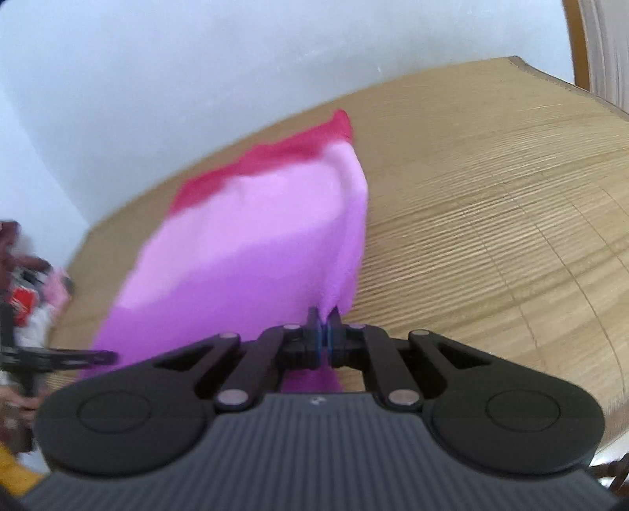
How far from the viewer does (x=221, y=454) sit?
0.047 meters

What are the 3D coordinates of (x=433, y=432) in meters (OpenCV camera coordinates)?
(0.025, 0.035, 0.053)

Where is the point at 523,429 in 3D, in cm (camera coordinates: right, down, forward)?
(4.6, 3.6, 4.8)

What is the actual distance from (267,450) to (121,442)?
33 mm

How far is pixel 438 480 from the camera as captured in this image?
4.0 centimetres

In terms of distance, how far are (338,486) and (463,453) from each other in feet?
0.086

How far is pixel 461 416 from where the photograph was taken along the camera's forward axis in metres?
0.055

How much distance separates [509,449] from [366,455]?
0.031 m

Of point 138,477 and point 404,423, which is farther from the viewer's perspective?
point 404,423

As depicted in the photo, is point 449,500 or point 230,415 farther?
point 230,415

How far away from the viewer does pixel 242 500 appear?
0.037 m

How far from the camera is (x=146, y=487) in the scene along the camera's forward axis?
0.113ft

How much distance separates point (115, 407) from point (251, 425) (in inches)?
1.41

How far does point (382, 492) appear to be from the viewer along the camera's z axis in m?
0.039

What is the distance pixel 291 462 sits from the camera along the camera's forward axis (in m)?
0.047

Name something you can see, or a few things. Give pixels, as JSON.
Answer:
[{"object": "desk", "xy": [491, 219]}, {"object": "red band", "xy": [274, 153]}, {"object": "purple garment", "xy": [244, 251]}]

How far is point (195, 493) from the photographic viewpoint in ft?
0.120
